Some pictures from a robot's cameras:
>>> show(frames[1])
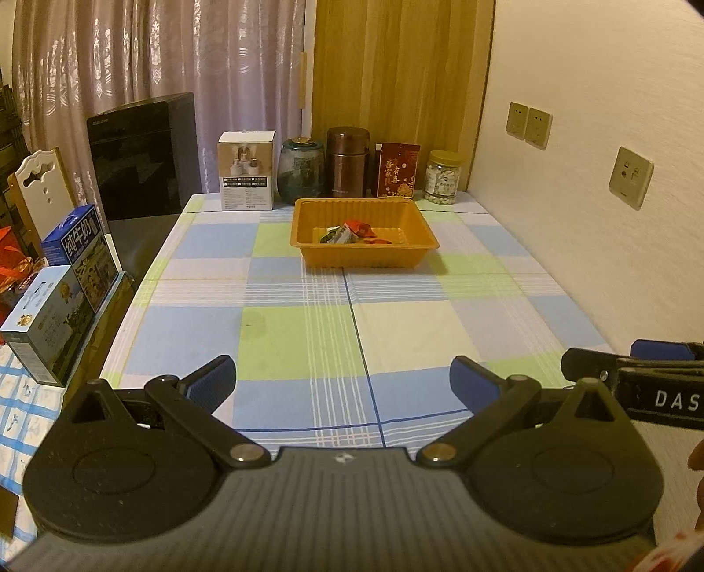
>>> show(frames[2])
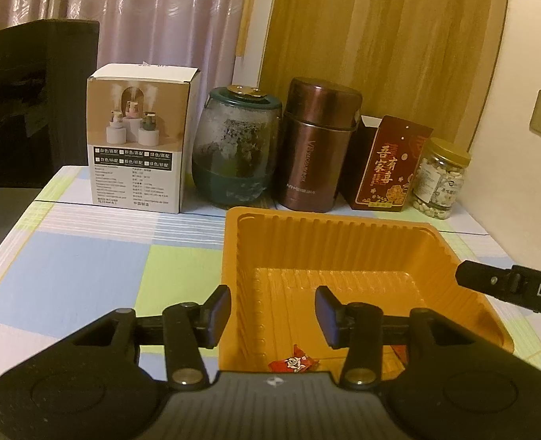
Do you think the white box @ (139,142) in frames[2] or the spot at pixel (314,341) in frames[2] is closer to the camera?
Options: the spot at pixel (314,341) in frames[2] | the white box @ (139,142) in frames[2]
the spot at pixel (314,341) in frames[2]
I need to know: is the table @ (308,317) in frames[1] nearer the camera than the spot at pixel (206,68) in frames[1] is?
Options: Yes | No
Yes
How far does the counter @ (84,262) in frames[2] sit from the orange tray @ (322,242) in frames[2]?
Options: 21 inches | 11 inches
11 inches
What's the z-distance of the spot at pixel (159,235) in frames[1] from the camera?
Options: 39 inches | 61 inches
39 inches
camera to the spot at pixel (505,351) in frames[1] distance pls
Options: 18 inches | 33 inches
18 inches
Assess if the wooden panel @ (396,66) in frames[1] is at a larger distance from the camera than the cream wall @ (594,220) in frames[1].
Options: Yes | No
Yes
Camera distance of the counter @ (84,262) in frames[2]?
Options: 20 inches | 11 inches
11 inches
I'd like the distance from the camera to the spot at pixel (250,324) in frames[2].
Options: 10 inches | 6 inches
10 inches
